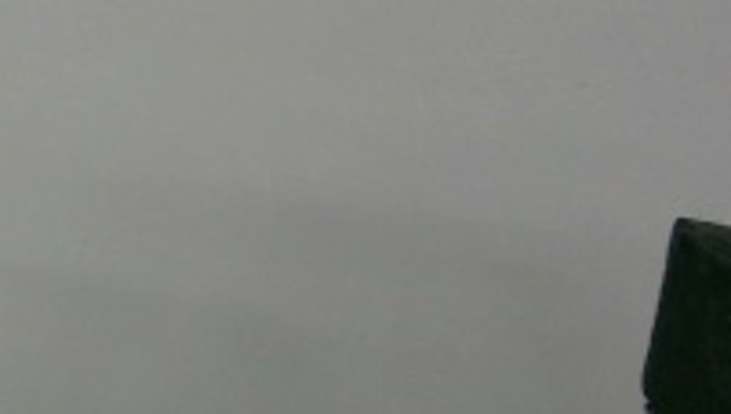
**The surface at (125, 241) is how far from the surface at (601, 5)? (in centimeters)**
The Euclidean distance from the surface at (601, 5) to the surface at (125, 241) measures 14.4 cm.

**Distance, the surface at (81, 12) to the surface at (401, 325)? (in centimeters)**
distance from the surface at (81, 12) to the surface at (401, 325) is roughly 12.7 cm

**Are the camera and the surface at (125, 241) separated by more than 40 cm? Answer yes or no.**
No

**Depth comparison between the surface at (401, 325) and the surface at (252, 56): which is farther?**
Measured from the camera, the farther of the surface at (401, 325) and the surface at (252, 56) is the surface at (252, 56).

**What is the true 3D distance from the surface at (252, 56) to the surface at (514, 183)? (in centimeters)**
The vector from the surface at (252, 56) to the surface at (514, 183) has a length of 7.1 cm.

**Of the surface at (140, 165) and the surface at (601, 5), which one is farther from the camera?**
Of the surface at (601, 5) and the surface at (140, 165), the one farther from the camera is the surface at (601, 5).

